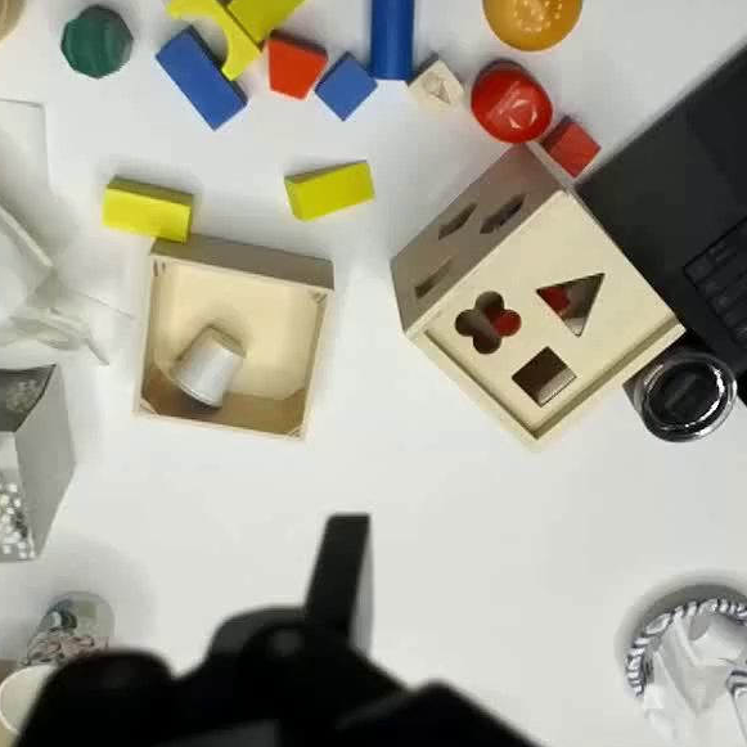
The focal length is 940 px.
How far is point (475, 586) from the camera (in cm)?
92.1
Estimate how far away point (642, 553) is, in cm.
92.5
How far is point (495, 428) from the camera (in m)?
0.84
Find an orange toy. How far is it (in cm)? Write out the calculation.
Location: (526, 25)
Opposite edges: (486, 14), (579, 14)
Span in the image = 579 - 486 = 93 px
Real span ~ 6.5 cm
Distance from the camera = focal length * real span / span in the image = 940 * 6.5 / 93 = 65.7 cm
